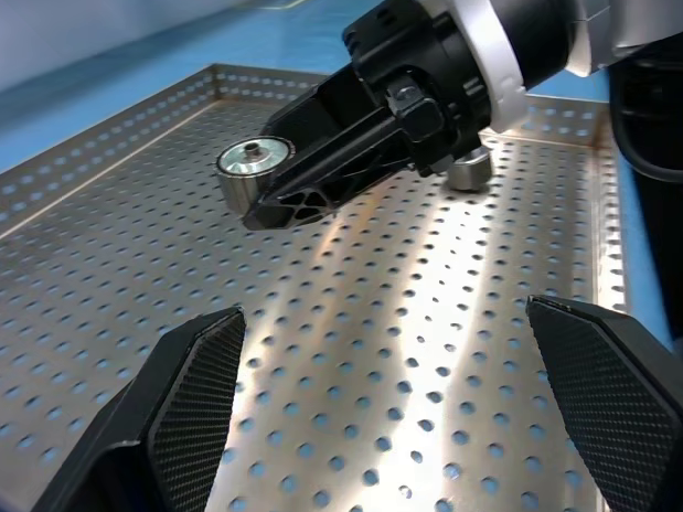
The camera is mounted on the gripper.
| the spot at pixel (332, 344) distance from viewpoint (centimetres) | 23.1 |
| real distance the spot at pixel (332, 344) to the spot at pixel (311, 311) (centimetres) | 2.7 |
| the spot at pixel (245, 426) depth (from camera) (centimetres) | 20.0 |
| farther-by the spot at pixel (311, 311) vs the spot at pixel (562, 24) (centimetres) | 10.3 |
| nearer item, the spot at pixel (585, 112) vs the spot at pixel (614, 30) | spot at pixel (614, 30) |
| viewer distance to the spot at pixel (572, 53) (centimetres) | 15.5 |
